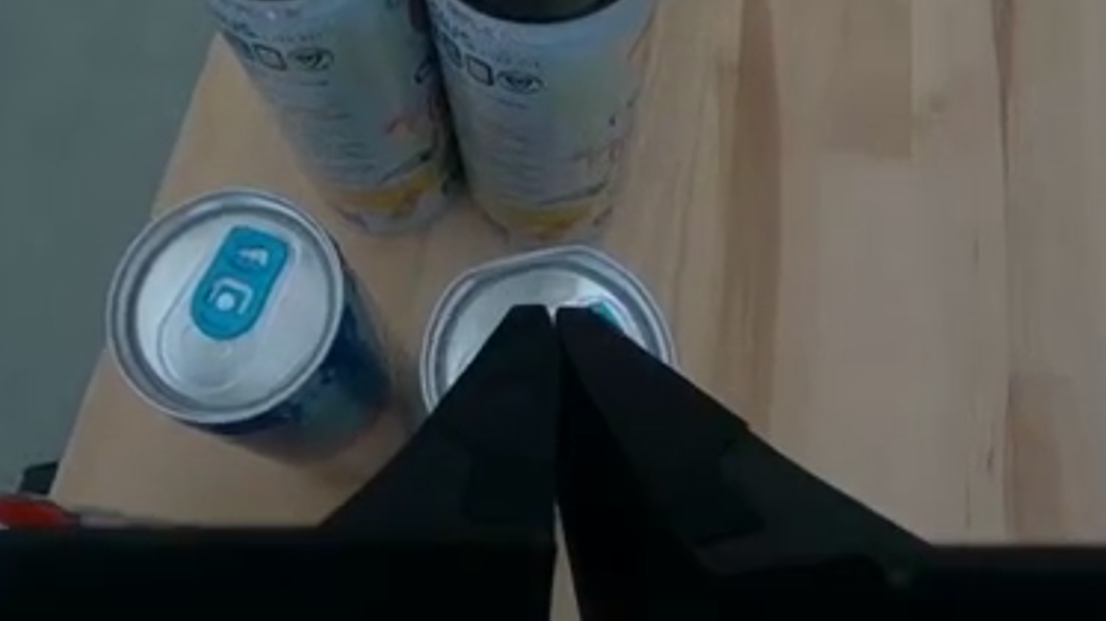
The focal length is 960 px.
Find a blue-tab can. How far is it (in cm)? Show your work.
Pixel: (241, 323)
Edge pixels: (138, 389), (352, 282)
Size in pixels = √((352 - 138)² + (389 - 282)²) = 239 px
Real size ≈ 5.0 cm
Depth = focal length × real size / size in pixels = 960 × 5.0 / 239 = 20.1 cm
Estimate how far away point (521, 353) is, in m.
0.09
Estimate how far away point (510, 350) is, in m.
0.09
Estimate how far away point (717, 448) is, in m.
0.07
